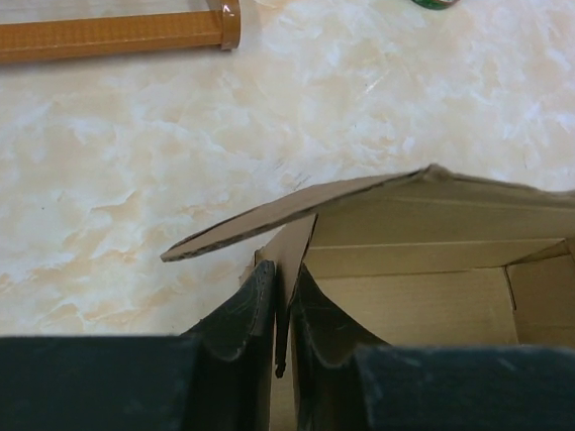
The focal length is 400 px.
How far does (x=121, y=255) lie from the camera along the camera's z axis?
0.713 feet

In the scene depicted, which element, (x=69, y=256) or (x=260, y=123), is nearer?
(x=69, y=256)

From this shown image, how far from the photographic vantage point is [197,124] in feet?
0.813

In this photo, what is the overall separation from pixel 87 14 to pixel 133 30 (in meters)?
0.050

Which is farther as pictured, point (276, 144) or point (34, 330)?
point (276, 144)

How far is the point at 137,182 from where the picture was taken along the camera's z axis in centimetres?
23.0

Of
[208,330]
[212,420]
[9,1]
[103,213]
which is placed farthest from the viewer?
[9,1]

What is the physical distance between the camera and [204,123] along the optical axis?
24.9 cm

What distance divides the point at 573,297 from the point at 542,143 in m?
0.132

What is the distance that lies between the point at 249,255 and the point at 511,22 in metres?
0.296

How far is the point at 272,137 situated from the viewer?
256 millimetres

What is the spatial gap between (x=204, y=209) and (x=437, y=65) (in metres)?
0.208

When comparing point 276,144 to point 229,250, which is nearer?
point 229,250

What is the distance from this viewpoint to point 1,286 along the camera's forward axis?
0.658 feet

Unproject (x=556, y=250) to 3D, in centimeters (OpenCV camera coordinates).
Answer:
(15.2, 2.0, 22.4)

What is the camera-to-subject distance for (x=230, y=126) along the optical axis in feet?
0.827

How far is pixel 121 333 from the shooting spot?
20.7 cm

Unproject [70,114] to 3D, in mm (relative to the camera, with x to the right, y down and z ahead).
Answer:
(-130, -61, 232)

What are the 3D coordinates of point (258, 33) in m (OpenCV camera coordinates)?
(-0.021, -0.127, 0.276)

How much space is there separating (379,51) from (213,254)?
19.3cm

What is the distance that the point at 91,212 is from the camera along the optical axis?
22.0 cm

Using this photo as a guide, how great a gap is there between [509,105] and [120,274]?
0.302 meters

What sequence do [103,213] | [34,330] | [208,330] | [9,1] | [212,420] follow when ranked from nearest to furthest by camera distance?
[212,420], [208,330], [34,330], [103,213], [9,1]
